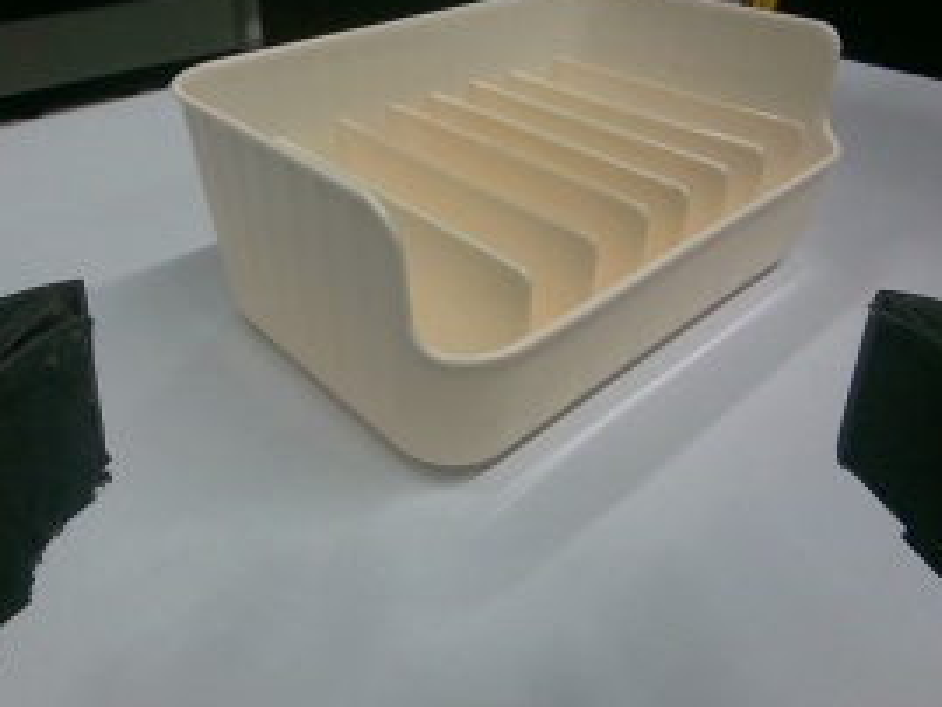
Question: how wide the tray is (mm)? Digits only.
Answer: 238

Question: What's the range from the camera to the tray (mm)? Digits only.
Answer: 269

